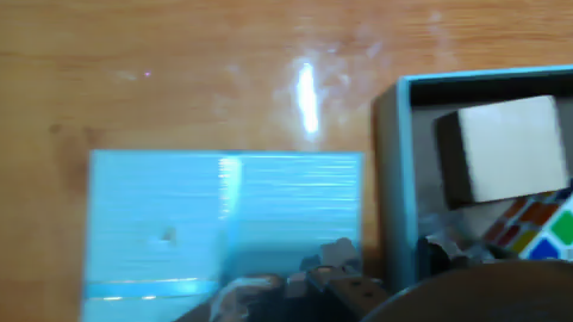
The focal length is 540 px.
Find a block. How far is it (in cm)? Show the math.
Position in the image: (497, 137)
Opposite edges: (494, 104), (508, 197)
Span in the image = sqrt((508 - 494)^2 + (197 - 104)^2) = 94 px
Real span ≈ 4.4 cm
Depth = focal length * real span / span in the image = 540 * 4.4 / 94 = 25.3 cm
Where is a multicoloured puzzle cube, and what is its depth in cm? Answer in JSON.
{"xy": [572, 224], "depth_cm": 24.5}
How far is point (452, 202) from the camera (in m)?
0.308
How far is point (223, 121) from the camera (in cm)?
32.7
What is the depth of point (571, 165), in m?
0.319
